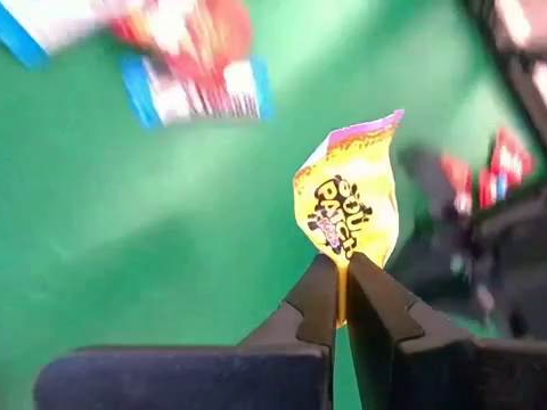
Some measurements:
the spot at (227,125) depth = 25.2 cm
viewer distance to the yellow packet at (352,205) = 10.2 cm
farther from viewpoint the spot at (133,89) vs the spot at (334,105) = The spot at (334,105)
